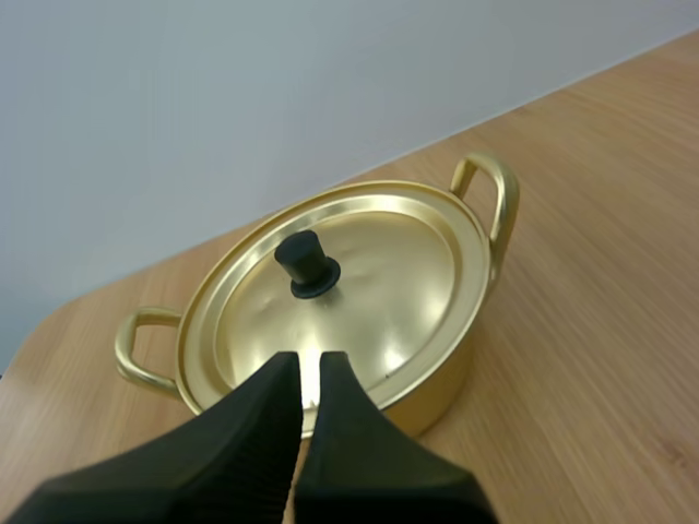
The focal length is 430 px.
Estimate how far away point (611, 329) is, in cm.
22.1
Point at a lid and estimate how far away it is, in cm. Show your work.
Position in the image: (382, 284)
Endpoints: (179, 387), (484, 234)
Span in pixels = sqrt((484 - 179)**2 + (387 - 234)**2) = 341 px
True span ~ 15.9 cm
Distance = focal length * true span / span in pixels = 430 * 15.9 / 341 = 20.0 cm
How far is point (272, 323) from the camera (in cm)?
21.4
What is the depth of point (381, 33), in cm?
35.8
